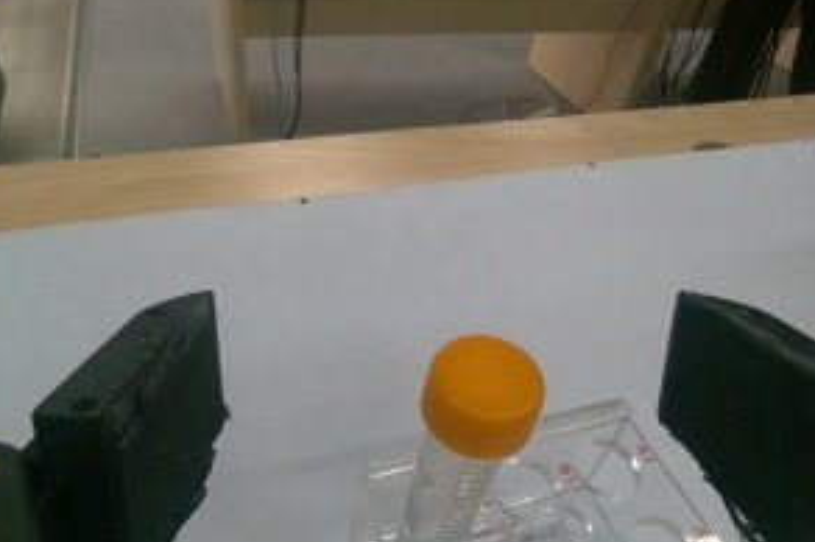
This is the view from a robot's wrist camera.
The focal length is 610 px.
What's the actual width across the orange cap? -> 1.9 centimetres
